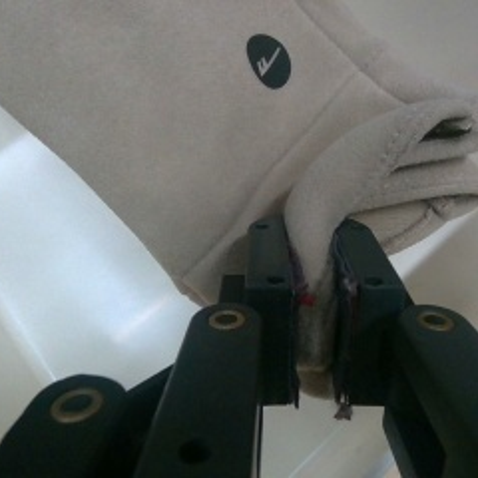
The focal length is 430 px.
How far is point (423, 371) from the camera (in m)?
0.061
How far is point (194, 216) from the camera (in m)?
0.125
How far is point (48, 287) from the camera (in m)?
0.204
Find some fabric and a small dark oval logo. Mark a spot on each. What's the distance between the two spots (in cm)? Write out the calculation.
Fabric: pixel (228, 114), depth ≈ 13.3 cm
Small dark oval logo: pixel (269, 58), depth ≈ 13.9 cm
Gap in the image plane ≈ 2.3 cm
Depth gap = 13.9 - 13.3 = 0.6 cm
Total distance = √(gap in the image plane² + depth gap²) = √(2.3² + 0.6²) = 2.4 cm
